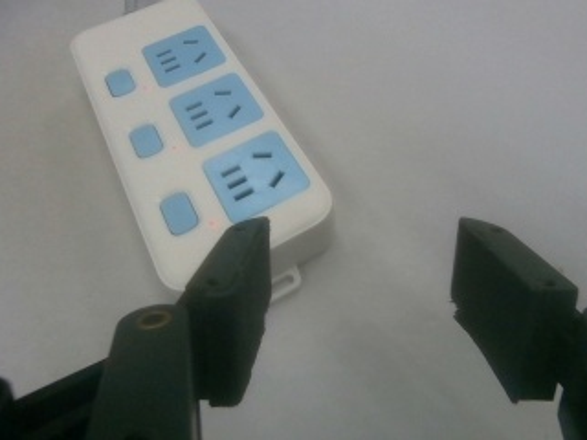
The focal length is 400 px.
[INFO] the blue switch button near column 178, row 211 span across (centimeters): 1.1
[INFO] viewer distance to the blue switch button near column 178, row 211 (centimeters): 15.3
[INFO] spatial distance the blue switch button near column 178, row 211 to the white power strip near column 213, row 165 (centimeters): 2.3
